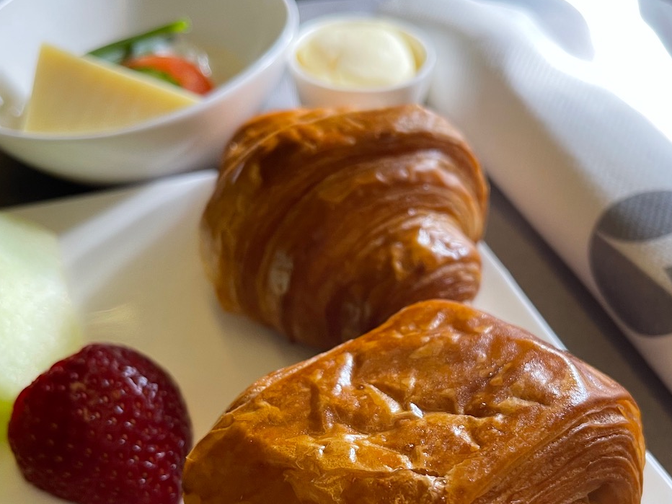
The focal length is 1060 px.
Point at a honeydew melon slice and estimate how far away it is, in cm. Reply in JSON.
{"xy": [1, 305], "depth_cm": 23.3}
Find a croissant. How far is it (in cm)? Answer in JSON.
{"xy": [423, 502], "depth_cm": 17.8}
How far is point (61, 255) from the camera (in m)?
0.26
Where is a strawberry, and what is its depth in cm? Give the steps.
Location: (104, 432)
Edges: (27, 387), (180, 482)
Span in pixels = √((180 − 27)² + (482 − 387)²) = 180 px
True span ≈ 3.7 cm
Depth = focal length × true span / span in pixels = 1060 × 3.7 / 180 = 21.8 cm
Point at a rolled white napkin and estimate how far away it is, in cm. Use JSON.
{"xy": [662, 213], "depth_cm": 25.6}
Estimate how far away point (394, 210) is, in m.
0.24
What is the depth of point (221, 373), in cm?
24.4
